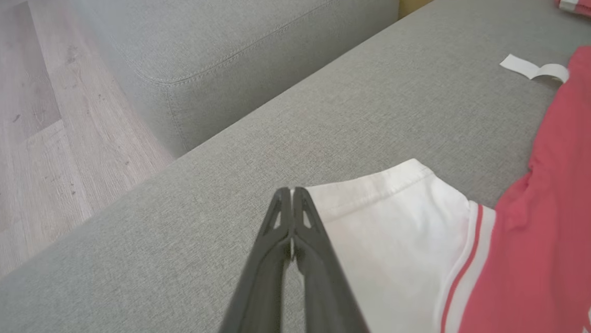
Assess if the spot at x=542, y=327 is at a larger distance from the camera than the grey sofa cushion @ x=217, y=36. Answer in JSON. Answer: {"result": false}
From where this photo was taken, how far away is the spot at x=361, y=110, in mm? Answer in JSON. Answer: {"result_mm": 253}
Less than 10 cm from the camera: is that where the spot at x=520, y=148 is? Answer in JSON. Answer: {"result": false}
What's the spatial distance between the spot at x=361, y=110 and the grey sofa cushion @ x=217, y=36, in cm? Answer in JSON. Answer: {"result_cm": 27.0}
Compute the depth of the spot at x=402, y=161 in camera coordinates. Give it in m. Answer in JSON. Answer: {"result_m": 0.212}
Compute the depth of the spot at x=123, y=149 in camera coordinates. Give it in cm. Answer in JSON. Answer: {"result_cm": 73.4}
